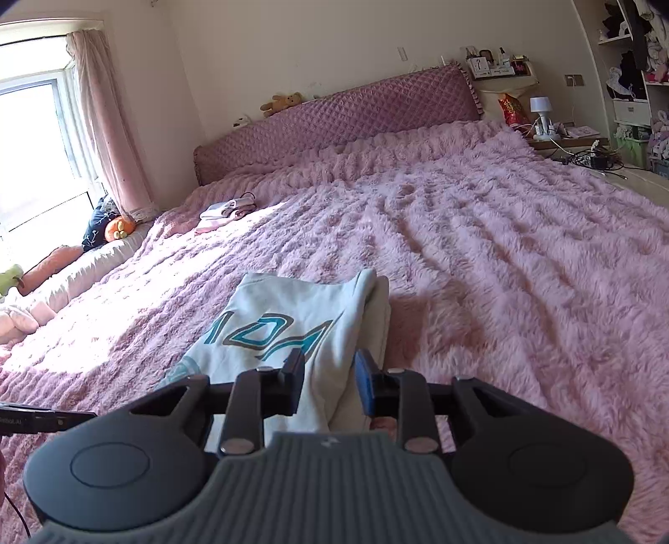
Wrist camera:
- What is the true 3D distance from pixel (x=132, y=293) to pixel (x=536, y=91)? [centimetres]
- 227.2 cm
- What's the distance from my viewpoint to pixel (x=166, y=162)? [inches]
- 73.8 in
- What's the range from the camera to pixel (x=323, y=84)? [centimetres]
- 192.4 cm
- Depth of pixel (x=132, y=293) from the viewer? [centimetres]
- 80.6 cm
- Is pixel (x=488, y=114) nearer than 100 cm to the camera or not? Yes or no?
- no
